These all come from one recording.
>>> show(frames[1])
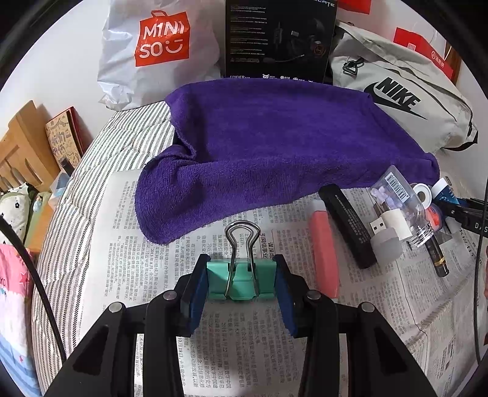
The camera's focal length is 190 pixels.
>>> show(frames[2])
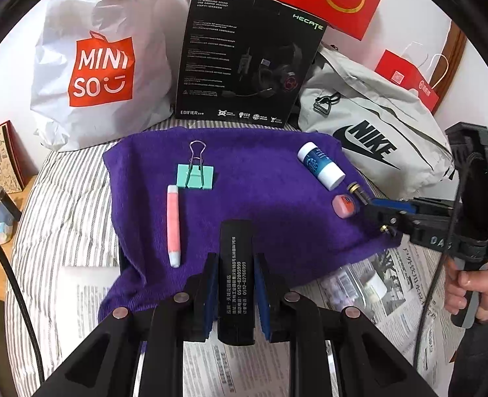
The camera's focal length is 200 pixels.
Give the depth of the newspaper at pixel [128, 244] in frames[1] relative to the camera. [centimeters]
12.8
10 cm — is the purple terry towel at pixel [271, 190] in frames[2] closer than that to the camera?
No.
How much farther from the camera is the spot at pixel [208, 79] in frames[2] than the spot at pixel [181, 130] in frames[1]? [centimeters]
11.7
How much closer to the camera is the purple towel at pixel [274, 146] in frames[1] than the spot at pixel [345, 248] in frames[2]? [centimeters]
4.2
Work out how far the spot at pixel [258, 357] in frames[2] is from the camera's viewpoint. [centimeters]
13.7
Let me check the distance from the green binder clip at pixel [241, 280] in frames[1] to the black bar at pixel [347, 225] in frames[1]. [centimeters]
9.4
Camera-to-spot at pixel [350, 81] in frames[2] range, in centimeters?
26.6
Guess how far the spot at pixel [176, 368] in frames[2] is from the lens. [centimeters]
4.2
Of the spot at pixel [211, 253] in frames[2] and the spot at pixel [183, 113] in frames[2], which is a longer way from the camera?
spot at pixel [183, 113] in frames[2]
